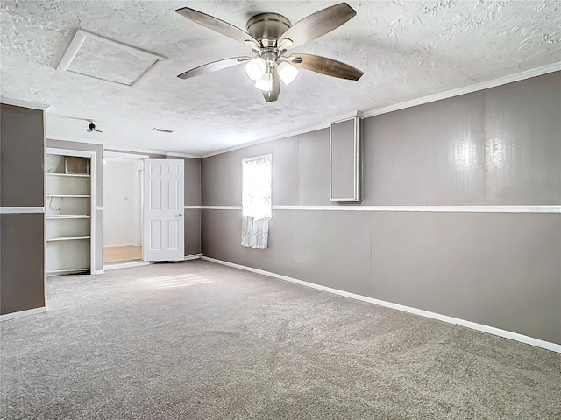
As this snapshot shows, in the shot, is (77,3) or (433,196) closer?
(77,3)

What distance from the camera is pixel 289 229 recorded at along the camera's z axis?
17.1ft

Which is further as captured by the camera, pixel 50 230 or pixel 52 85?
pixel 50 230

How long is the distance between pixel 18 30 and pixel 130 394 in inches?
96.0

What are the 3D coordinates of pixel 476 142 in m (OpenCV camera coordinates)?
(1.89, -0.65, 3.16)

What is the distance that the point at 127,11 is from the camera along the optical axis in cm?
193

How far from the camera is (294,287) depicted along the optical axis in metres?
4.78

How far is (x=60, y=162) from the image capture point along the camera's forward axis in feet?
18.7

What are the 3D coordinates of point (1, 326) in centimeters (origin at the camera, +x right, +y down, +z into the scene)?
(-274, 115, 322)

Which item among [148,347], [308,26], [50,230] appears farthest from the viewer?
[50,230]

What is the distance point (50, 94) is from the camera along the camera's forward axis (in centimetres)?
335

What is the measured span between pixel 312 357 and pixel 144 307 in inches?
88.1

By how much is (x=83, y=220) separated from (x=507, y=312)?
21.1ft

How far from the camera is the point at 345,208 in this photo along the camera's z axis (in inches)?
171

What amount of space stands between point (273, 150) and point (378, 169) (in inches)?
81.2

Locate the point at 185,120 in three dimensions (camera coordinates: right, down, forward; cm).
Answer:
(-127, -120, 438)

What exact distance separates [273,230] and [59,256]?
3753 mm

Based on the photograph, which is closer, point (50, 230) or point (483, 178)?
point (483, 178)

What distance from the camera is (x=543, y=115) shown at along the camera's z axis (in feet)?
9.11

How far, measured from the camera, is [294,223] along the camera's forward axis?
16.8 feet

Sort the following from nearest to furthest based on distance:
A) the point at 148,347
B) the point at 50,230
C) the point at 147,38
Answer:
1. the point at 147,38
2. the point at 148,347
3. the point at 50,230

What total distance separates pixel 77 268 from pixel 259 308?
12.9ft

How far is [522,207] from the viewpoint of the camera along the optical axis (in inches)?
113
